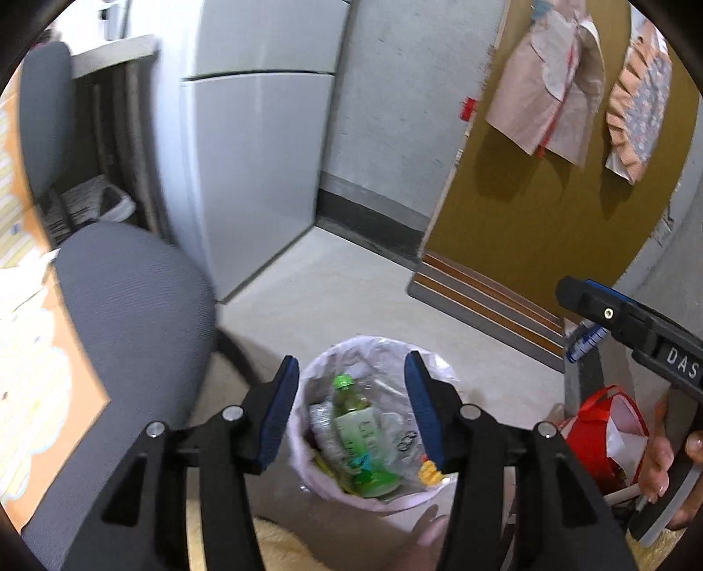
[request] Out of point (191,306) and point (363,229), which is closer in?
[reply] Point (191,306)
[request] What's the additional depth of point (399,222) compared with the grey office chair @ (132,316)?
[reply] Approximately 32 in
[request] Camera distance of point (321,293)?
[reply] Approximately 33 in
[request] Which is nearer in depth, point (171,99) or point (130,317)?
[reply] Point (130,317)
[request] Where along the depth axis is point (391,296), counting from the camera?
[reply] Approximately 35 in
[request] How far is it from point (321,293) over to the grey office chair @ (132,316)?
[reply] Approximately 27 in
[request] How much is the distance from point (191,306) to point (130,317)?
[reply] Approximately 2 in
